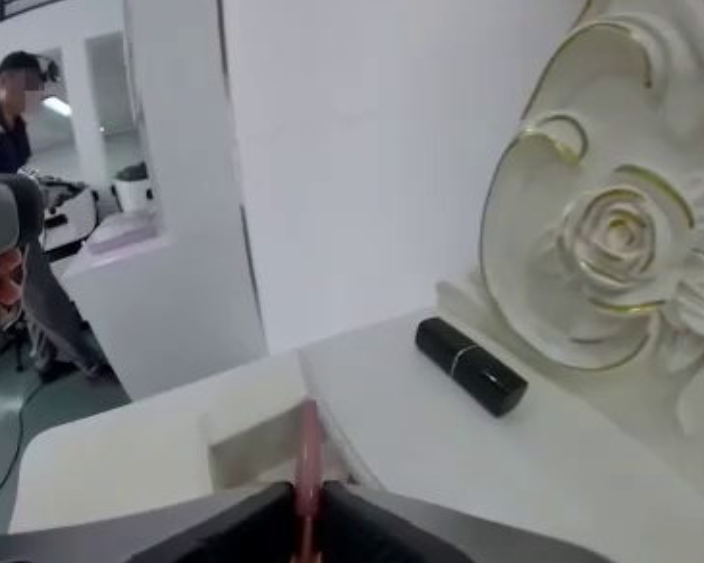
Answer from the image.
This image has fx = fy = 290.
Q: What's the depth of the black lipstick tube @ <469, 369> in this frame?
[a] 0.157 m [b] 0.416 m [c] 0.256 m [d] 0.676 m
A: a
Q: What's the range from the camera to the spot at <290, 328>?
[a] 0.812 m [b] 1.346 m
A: a
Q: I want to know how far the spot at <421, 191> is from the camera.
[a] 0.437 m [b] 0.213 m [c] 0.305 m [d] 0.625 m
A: c
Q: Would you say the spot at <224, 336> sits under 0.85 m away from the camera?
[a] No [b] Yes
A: a
